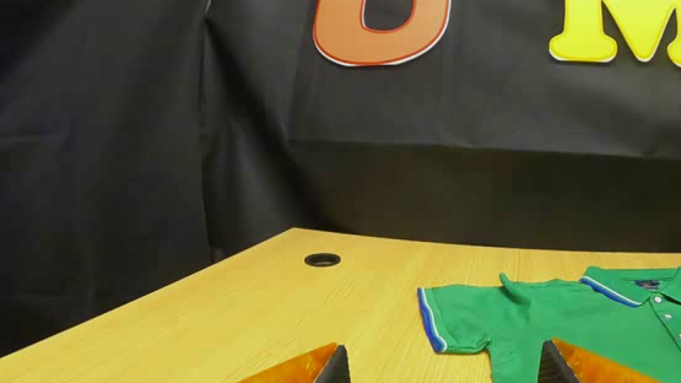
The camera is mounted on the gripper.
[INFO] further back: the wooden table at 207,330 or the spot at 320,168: The spot at 320,168.
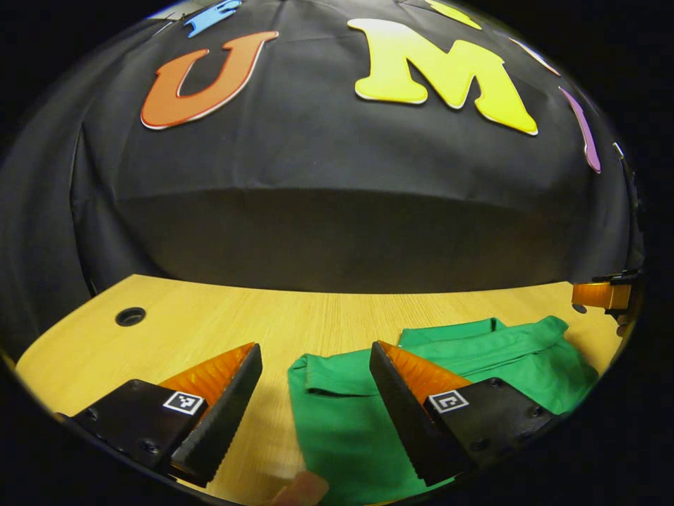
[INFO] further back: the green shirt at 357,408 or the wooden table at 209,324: The wooden table.
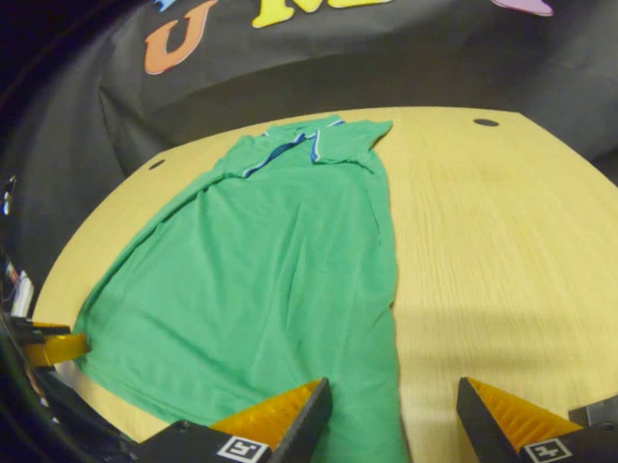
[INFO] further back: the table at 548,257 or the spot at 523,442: The table at 548,257.
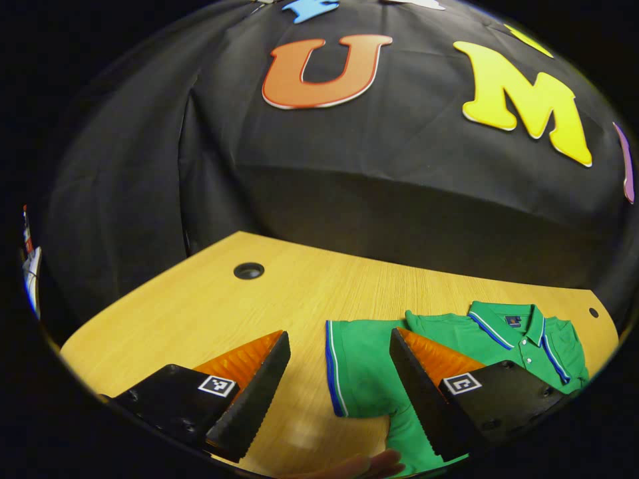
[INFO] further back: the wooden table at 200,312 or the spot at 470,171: The spot at 470,171.
